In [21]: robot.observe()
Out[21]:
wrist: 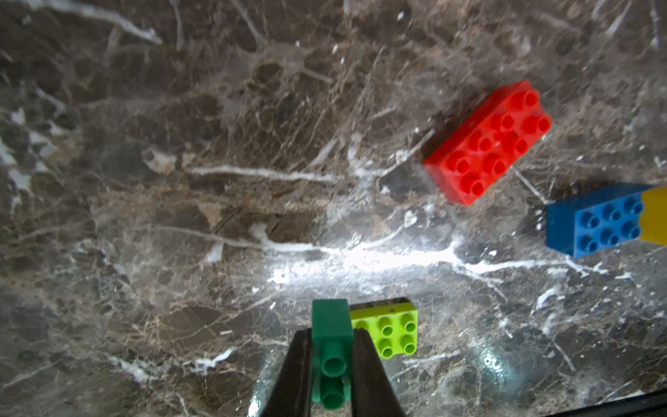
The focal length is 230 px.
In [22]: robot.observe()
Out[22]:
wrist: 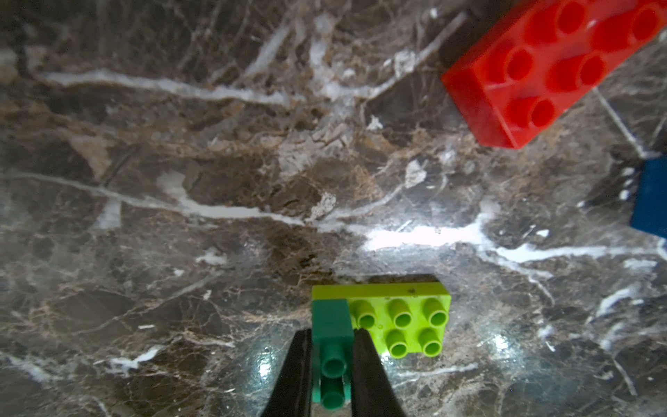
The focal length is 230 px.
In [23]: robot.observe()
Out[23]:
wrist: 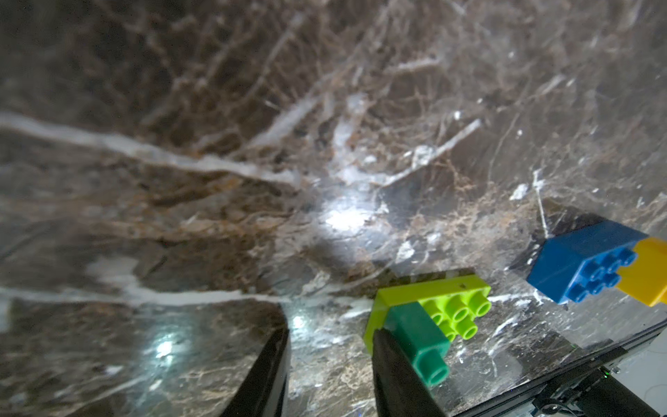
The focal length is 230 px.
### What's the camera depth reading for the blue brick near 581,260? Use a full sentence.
From where the picture was taken, the blue brick near 581,260 is about 125 millimeters away.

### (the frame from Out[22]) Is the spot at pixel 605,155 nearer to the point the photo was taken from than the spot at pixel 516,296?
yes

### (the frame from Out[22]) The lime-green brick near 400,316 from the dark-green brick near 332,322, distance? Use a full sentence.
The lime-green brick near 400,316 and the dark-green brick near 332,322 sit about 34 millimeters from each other.

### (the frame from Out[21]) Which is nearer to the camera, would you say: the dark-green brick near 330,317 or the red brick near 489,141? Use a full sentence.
In the comparison between the dark-green brick near 330,317 and the red brick near 489,141, the closer to the camera is the dark-green brick.

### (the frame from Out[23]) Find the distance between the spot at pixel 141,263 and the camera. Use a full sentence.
Along the camera's viewing axis, the spot at pixel 141,263 is 65 millimeters out.

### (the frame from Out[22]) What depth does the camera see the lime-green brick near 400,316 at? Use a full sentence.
Relative to the camera, the lime-green brick near 400,316 sits at a depth of 104 millimeters.

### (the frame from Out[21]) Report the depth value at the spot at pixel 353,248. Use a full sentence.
The z-distance from the camera to the spot at pixel 353,248 is 154 millimeters.

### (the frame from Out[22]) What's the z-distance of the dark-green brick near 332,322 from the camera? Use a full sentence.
The dark-green brick near 332,322 is at a depth of 89 millimeters.

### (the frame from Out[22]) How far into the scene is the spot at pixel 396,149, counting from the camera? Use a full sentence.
The distance from the camera to the spot at pixel 396,149 is 94 millimeters.

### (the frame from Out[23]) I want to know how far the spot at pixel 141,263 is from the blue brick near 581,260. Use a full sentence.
Between the spot at pixel 141,263 and the blue brick near 581,260, the distance is 198 millimeters.

